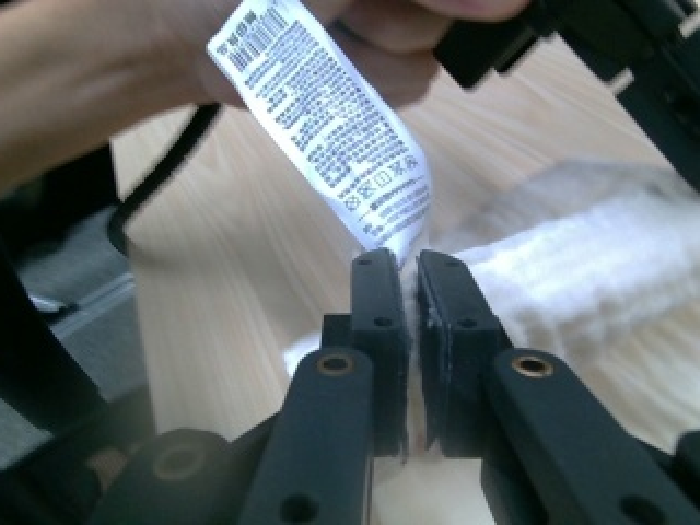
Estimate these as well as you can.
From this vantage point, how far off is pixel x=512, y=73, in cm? 30.2
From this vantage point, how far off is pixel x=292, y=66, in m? 0.134
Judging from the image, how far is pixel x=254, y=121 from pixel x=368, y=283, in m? 0.303
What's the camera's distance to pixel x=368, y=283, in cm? 9.1
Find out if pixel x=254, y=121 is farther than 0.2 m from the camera yep
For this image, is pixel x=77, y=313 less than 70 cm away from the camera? nope
